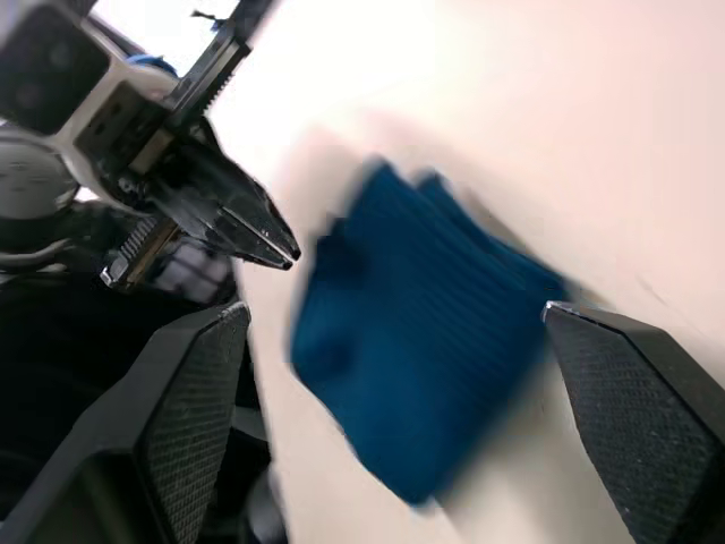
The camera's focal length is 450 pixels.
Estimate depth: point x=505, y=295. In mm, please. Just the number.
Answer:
136
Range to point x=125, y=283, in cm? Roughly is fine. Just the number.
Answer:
20
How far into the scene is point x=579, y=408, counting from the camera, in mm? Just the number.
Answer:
89
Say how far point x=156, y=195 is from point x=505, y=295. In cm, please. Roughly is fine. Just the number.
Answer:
14
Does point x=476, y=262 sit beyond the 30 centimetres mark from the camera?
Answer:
no
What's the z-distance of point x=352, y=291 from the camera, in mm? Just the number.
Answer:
184
